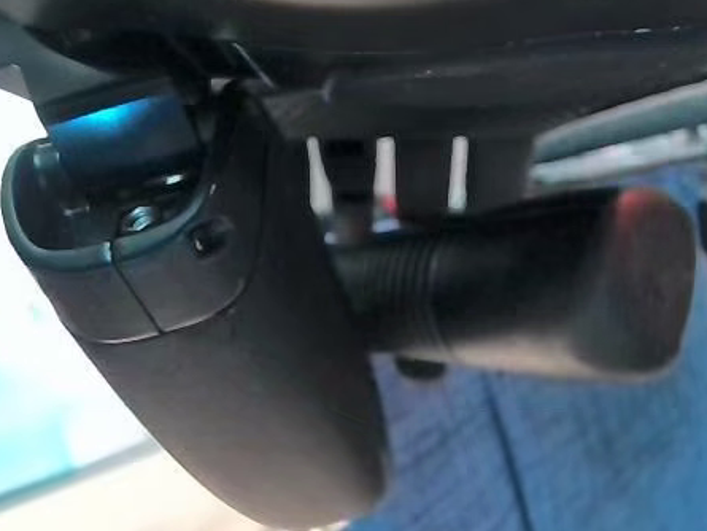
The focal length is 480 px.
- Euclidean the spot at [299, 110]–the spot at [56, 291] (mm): 42
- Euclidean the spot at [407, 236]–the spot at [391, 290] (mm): 12
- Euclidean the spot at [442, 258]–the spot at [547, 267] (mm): 19
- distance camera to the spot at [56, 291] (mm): 66
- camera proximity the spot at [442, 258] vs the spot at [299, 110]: spot at [299, 110]
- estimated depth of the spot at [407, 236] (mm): 99
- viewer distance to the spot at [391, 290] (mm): 97
